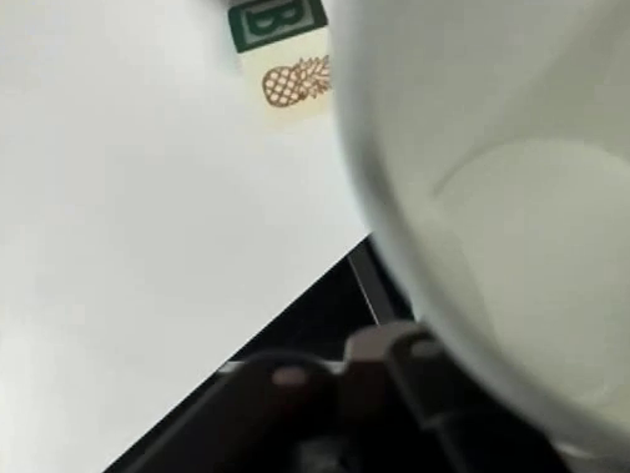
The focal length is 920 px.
1. How far is the spot at pixel x=149, y=169 beyond the spot at pixel x=432, y=370 as seen from the camera in centimetres? Use a full sentence.
The additional distance from the camera to the spot at pixel x=149, y=169, beyond the spot at pixel x=432, y=370, is 22.3cm.
2. the spot at pixel x=40, y=4 vs the spot at pixel x=94, y=327, which is further away
Use a full sentence.
Comparing the spot at pixel x=94, y=327 and the spot at pixel x=40, y=4, the more distant object is the spot at pixel x=94, y=327.
3. how far is the spot at pixel x=141, y=38 from the spot at pixel x=162, y=180 in real life
(Unit: centimetres) Use a full sentence.
The spot at pixel x=162, y=180 and the spot at pixel x=141, y=38 are 5.9cm apart.
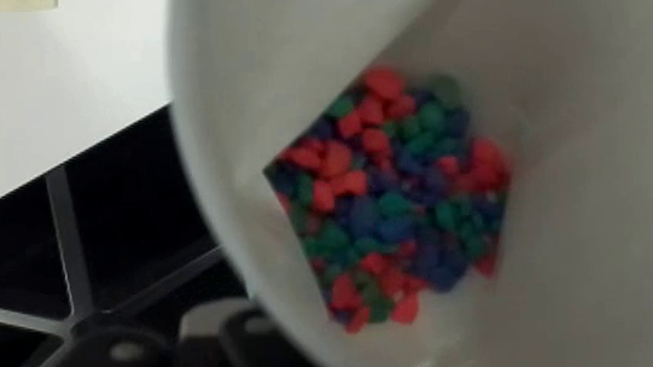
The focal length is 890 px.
4. How far is the spot at pixel x=159, y=132 beyond the spot at pixel x=243, y=343 as seen from the camera in centimetres? Use a full sentence.
The additional distance from the camera to the spot at pixel x=159, y=132, beyond the spot at pixel x=243, y=343, is 112.5cm.
5. the spot at pixel x=120, y=310 vs the spot at pixel x=39, y=50, which is further away
Use a full sentence.
Comparing the spot at pixel x=39, y=50 and the spot at pixel x=120, y=310, the more distant object is the spot at pixel x=120, y=310.
6. how far is the spot at pixel x=243, y=343 from the spot at pixel x=19, y=59 in real life
(Unit: centimetres) Use a full sentence.
The spot at pixel x=19, y=59 and the spot at pixel x=243, y=343 are 20.1cm apart.
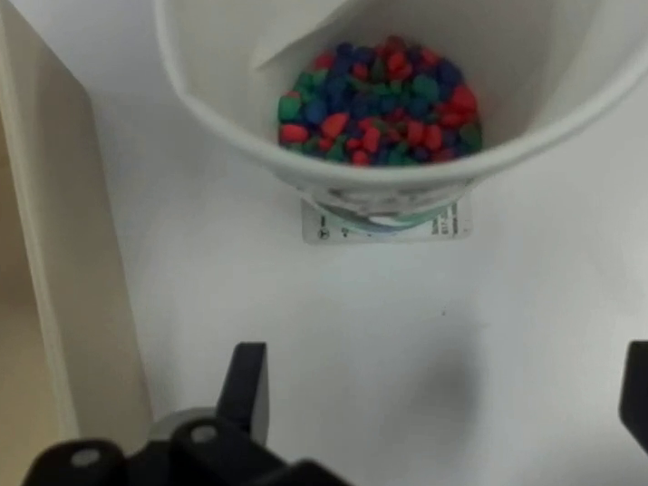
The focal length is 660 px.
7. how far is the spot at pixel x=236, y=166 from the spot at pixel x=607, y=146 in real life
(Unit: centimetres) Use a full sentence.
The spot at pixel x=607, y=146 and the spot at pixel x=236, y=166 are 11.6cm apart.
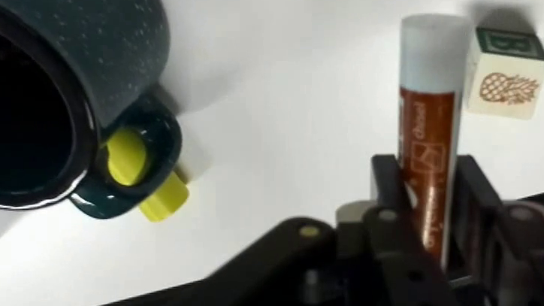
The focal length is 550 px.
8. how far is the spot at pixel x=309, y=149 from the spot at pixel x=364, y=49 in real life
(Unit: centimetres) Use a full sentence.
The spot at pixel x=364, y=49 and the spot at pixel x=309, y=149 are 7.0cm apart.
